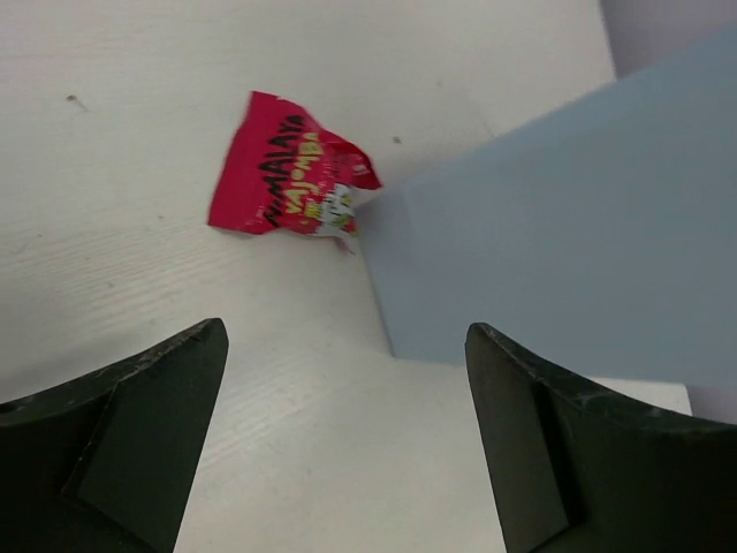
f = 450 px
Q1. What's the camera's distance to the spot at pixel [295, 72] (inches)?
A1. 11.5 inches.

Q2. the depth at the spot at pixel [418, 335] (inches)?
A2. 11.7 inches.

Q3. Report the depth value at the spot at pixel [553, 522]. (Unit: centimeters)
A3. 8.1 centimeters.

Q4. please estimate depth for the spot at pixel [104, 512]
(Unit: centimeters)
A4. 8.2 centimeters.

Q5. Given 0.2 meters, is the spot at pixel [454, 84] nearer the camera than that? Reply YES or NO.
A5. NO.

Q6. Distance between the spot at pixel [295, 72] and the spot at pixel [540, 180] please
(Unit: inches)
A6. 7.0 inches.

